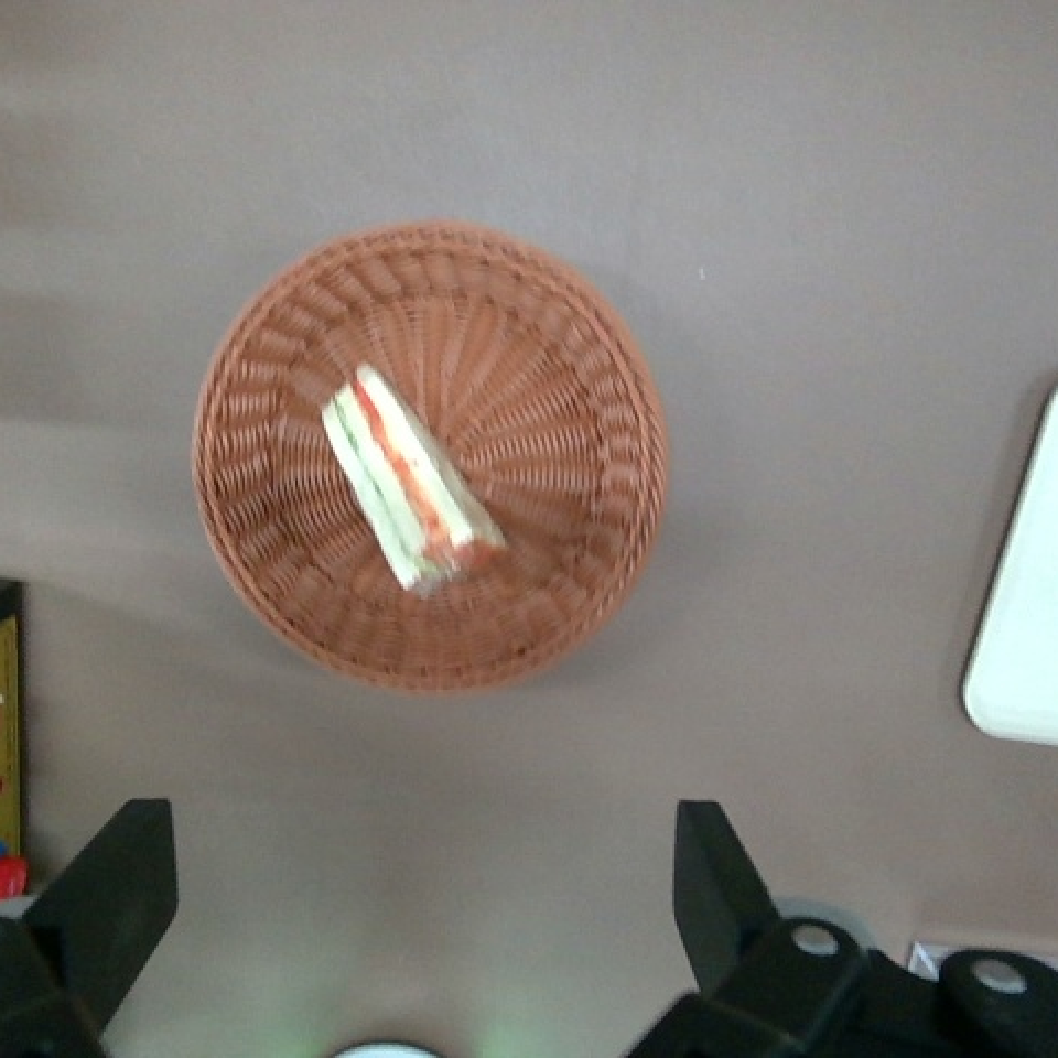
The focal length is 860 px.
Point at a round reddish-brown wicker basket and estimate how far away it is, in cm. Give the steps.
Pixel: (501, 347)
Opposite edges: (196, 491), (663, 424)
Size in pixels = √((663 − 196)² + (491 − 424)²) = 472 px
Physical size ≈ 29.2 cm
Depth = focal length × physical size / size in pixels = 860 × 29.2 / 472 = 53.2 cm
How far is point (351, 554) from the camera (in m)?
0.584
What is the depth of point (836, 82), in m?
0.522
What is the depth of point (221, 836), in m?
0.654
